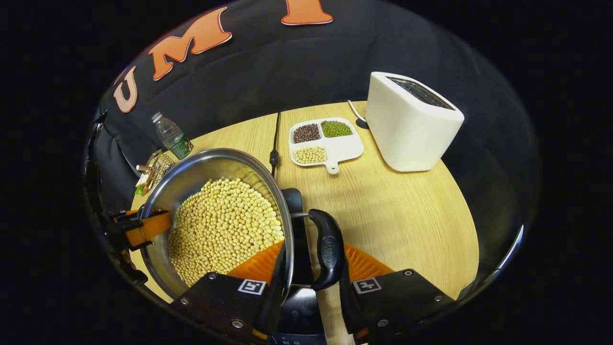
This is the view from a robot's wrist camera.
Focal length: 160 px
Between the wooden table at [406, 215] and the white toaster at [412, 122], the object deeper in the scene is the wooden table.
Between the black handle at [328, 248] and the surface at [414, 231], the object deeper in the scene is the surface at [414, 231].
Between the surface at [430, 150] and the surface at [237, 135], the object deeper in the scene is the surface at [237, 135].
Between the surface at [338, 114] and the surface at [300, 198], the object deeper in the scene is the surface at [338, 114].
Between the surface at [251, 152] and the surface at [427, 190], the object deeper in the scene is the surface at [251, 152].
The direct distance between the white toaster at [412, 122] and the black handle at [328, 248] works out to 8.5 inches.
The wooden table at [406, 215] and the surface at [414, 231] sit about 1.4 inches from each other.
